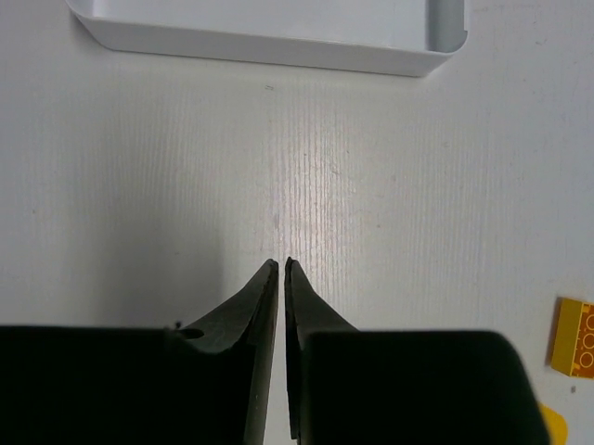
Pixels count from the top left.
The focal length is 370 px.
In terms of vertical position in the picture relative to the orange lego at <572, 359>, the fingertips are further up.
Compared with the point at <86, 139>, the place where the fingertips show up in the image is lower.
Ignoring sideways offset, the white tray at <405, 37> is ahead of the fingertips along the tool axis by 23 centimetres.
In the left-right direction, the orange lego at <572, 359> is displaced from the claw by 24 centimetres right.
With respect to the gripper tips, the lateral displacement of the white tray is 9 centimetres right.
